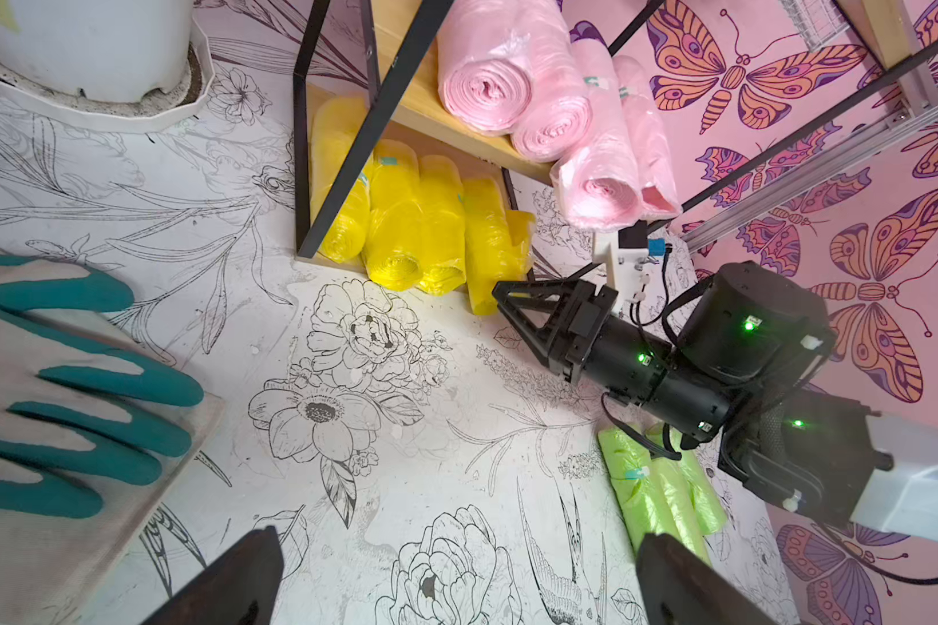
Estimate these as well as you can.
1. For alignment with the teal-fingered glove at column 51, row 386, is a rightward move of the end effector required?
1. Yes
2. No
2. No
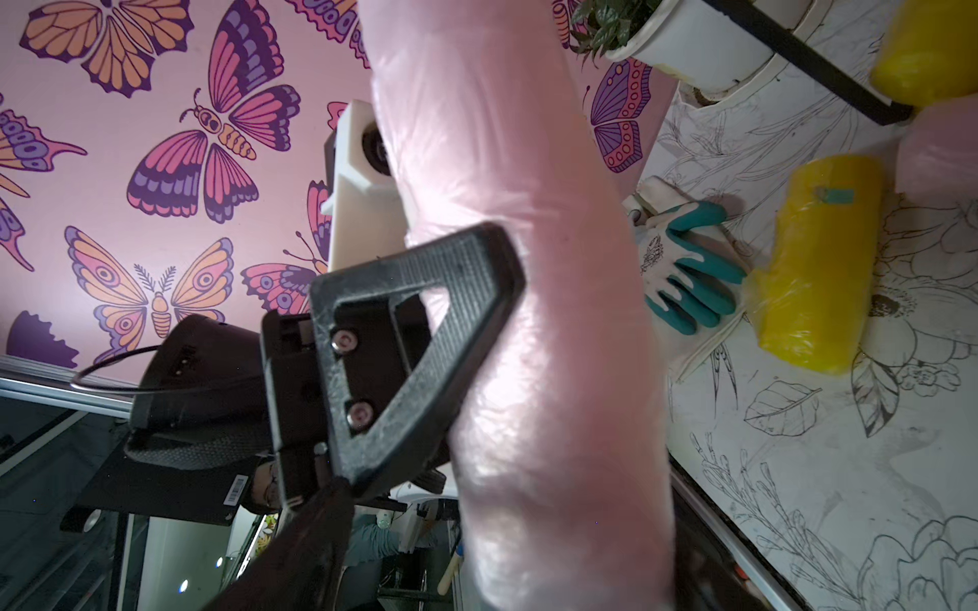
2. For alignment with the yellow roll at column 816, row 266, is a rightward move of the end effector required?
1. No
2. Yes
2. Yes
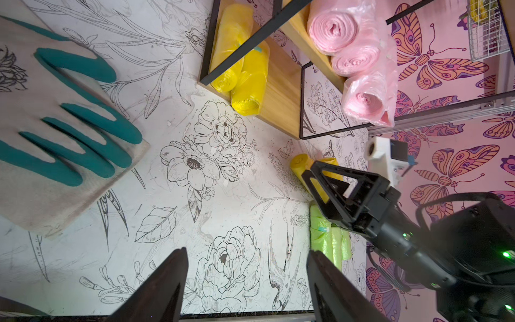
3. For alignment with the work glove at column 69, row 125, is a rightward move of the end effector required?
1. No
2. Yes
1. No
